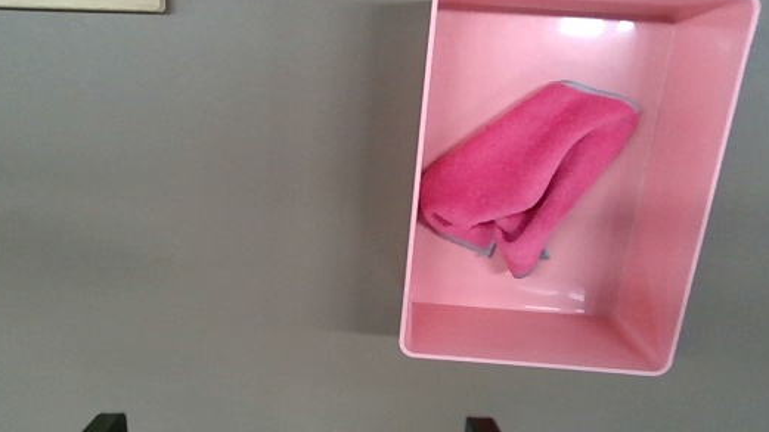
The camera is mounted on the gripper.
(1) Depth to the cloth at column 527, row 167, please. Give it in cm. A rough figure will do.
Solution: about 53 centimetres
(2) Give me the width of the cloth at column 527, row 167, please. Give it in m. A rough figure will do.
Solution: about 0.11 metres
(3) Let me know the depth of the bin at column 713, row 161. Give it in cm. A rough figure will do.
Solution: about 46 centimetres
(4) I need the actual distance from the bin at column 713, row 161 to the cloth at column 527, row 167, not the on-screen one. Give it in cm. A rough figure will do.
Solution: about 15 centimetres
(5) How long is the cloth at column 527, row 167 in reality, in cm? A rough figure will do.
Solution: about 18 centimetres
